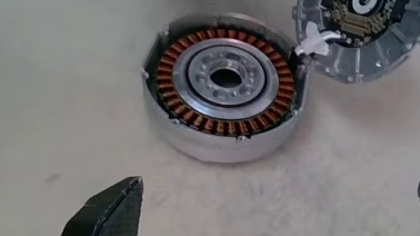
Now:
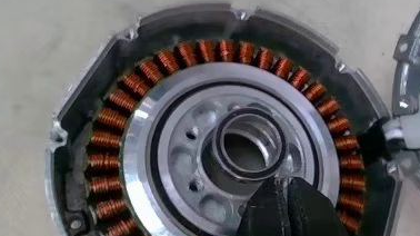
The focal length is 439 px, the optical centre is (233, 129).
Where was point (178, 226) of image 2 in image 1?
[205, 103]
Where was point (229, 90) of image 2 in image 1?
[216, 49]
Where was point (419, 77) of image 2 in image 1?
[305, 22]
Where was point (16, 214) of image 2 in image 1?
[127, 126]
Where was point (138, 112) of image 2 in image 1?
[176, 64]
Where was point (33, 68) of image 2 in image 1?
[121, 67]
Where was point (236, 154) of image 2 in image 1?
[226, 77]
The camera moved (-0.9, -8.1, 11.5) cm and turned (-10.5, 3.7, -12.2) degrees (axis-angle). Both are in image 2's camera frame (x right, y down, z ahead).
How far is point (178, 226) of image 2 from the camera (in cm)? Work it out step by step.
In image 1: (205, 103)
Lens distortion: small
With the camera's turn undone = (205, 103) rotated by (10.5, -3.7, 12.2) degrees = (190, 12)
Shift in y = 12 - 226 = -214 px
Pixels from centre = 12 - 129 = -117 px
Depth = (focal length × move down - pixels from centre × move ahead) / shift = (439 × (-8.1) - (-117) × 11.5) / (-214) = (-3555.9 - (-1345.5)) / (-214) = -2210.4 / (-214) = 10.3 cm
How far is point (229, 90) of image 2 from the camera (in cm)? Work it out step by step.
In image 1: (216, 49)
Lens distortion: small
With the camera's turn undone = (216, 49) rotated by (10.5, -3.7, 12.2) degrees = (213, -43)
Shift in y = -43 - 90 = -133 px
Pixels from centre = -43 - 129 = -172 px
Depth = (focal length × move down - pixels from centre × move ahead) / shift = (439 × (-8.1) - (-172) × 11.5) / (-133) = (-3555.9 - (-1978)) / (-133) = -1577.9 / (-133) = 11.9 cm
